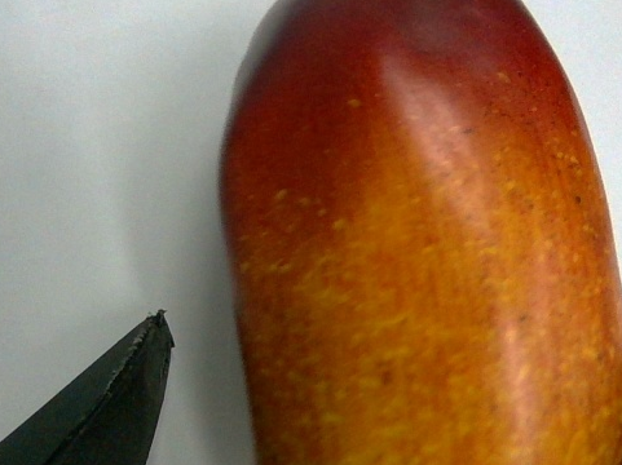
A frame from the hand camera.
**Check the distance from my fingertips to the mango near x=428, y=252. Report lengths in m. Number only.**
0.042

